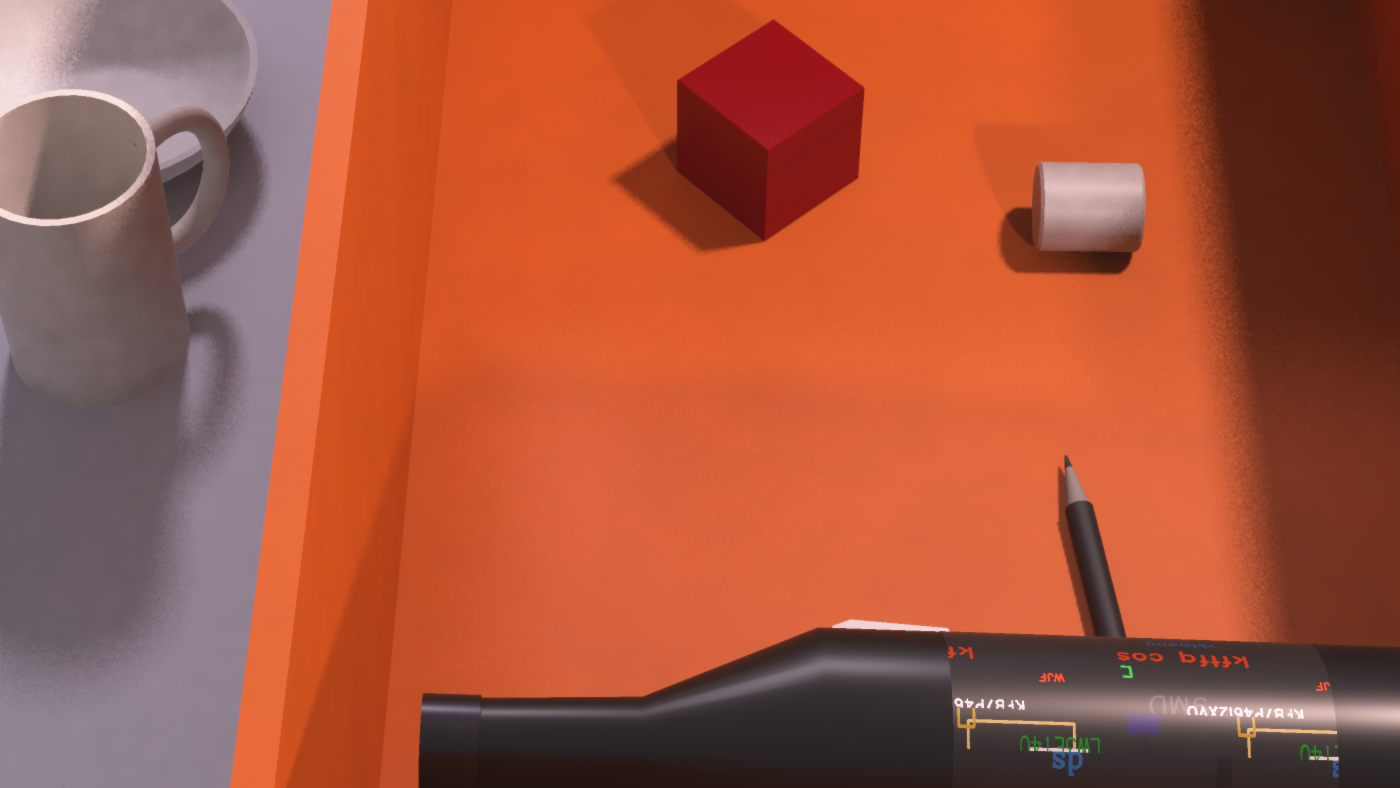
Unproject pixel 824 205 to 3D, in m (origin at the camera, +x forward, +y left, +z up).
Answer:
(1.190, -0.049, 0.074)

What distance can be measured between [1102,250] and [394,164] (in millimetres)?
291

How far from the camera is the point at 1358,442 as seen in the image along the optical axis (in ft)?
3.660

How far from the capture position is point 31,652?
105.4 cm

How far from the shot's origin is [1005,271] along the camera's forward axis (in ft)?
3.832

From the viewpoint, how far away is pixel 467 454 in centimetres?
110.8

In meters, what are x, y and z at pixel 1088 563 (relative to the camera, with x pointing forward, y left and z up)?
(1.067, -0.137, -0.060)

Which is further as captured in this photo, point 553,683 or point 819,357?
point 819,357

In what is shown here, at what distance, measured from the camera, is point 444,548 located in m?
1.081

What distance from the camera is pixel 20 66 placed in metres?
1.224

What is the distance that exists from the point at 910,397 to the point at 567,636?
0.546 feet

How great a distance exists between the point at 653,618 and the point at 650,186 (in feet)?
0.686

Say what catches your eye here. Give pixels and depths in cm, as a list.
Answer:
- cylinder [1088, 207]: 115.0 cm

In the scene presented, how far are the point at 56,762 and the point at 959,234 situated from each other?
15.84 inches

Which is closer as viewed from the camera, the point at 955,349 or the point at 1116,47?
the point at 955,349

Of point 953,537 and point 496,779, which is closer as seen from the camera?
point 496,779

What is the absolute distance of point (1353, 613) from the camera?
1.066 m

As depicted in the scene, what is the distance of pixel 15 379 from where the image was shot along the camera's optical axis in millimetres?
1133
